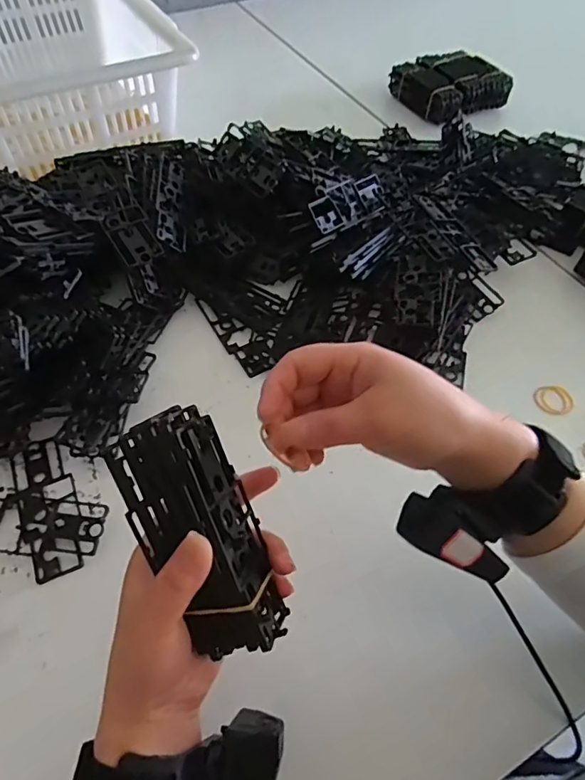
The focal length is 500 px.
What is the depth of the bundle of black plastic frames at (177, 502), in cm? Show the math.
Edges: (153, 416), (264, 652)
Actual span ≈ 14.0 cm
Apparent span = √((264 - 153)² + (652 - 416)²) = 261 px
Distance from the camera = focal length × actual span / apparent span = 500 × 14.0 / 261 = 26.8 cm
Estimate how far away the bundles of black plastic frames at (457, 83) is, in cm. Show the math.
Edges: (397, 100), (503, 71)
Actual span ≈ 16.8 cm
Apparent span = √((503 - 397)² + (100 - 71)²) = 110 px
Distance from the camera = focal length × actual span / apparent span = 500 × 16.8 / 110 = 76.4 cm
